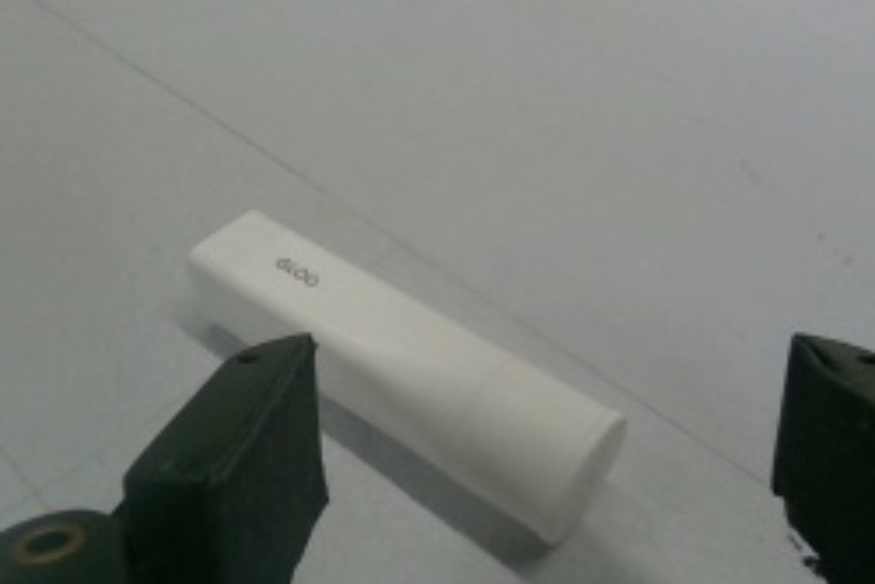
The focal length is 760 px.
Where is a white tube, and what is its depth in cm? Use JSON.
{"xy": [505, 428], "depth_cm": 12.4}
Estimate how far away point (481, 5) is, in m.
0.264
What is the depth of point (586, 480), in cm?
12.5
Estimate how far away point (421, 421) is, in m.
0.131
